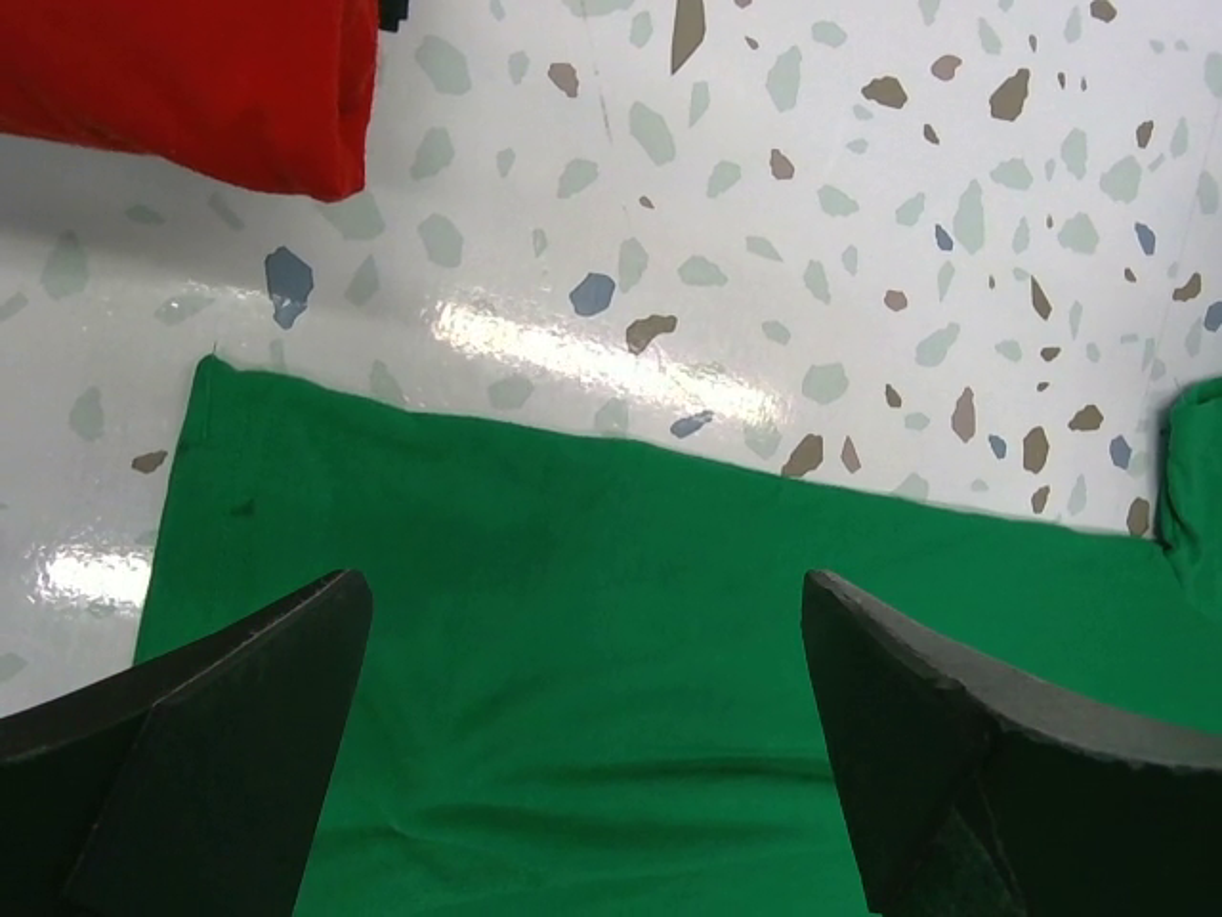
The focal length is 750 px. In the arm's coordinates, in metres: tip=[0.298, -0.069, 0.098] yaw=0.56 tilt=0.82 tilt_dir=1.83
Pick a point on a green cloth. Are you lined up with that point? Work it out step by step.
Green cloth: at (583, 736)
Where the gripper would land, going straight down: (505, 524)
Gap right in the image: about 0.024 m
Gap up in the image: about -0.071 m
Image right, in the arm's axes = (cos(yaw), sin(yaw)) = (cos(0.56), sin(0.56)) = (0.847, 0.531)
Image up, in the arm's axes = (-sin(yaw), cos(yaw)) = (-0.531, 0.847)
Move = gap right * image right + gap up * image up = 0.024 * (0.847, 0.531) + (-0.071) * (-0.531, 0.847) = (0.058, -0.047) m
New position = tip + move = (0.298, -0.069) + (0.058, -0.047) = (0.356, -0.116) m
Length of the move = sqrt(0.058^2 + (-0.047)^2) = 0.075 m
Lined up (within 0.02 m)? 0.075 >= 0.02, so no
